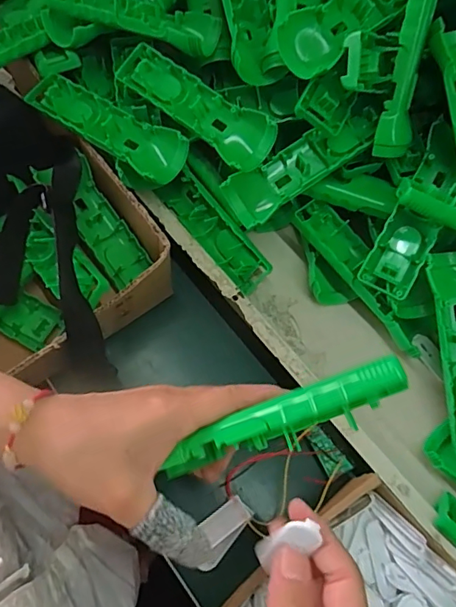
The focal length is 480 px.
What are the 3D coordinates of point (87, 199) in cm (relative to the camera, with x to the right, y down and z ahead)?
(-13.4, -9.9, 45.5)

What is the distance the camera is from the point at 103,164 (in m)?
0.42

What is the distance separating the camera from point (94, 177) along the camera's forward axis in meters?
0.44

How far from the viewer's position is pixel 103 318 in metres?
0.39

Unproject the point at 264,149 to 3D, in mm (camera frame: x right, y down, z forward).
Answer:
(31, -132, 405)

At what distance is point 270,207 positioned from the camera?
41.0 centimetres

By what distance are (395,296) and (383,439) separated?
0.403 ft

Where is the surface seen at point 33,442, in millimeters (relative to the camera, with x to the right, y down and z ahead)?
(-102, 72, 257)

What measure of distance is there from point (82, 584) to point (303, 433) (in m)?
0.20

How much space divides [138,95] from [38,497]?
0.37 m

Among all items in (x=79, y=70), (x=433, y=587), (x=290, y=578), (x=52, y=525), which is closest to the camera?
(x=290, y=578)

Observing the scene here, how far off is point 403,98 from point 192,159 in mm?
185

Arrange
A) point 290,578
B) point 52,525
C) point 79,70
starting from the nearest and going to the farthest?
point 290,578 < point 52,525 < point 79,70

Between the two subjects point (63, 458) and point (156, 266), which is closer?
point (63, 458)

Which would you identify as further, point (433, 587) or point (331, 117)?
point (331, 117)

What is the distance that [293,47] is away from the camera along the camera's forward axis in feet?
1.18

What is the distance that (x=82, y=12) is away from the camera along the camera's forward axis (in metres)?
0.42

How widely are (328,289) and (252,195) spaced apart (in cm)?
11.2

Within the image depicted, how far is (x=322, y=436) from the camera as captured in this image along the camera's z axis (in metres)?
0.42

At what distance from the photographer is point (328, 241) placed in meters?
0.43

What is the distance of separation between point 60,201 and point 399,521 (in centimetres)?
35.0

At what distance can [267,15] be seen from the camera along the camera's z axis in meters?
0.40
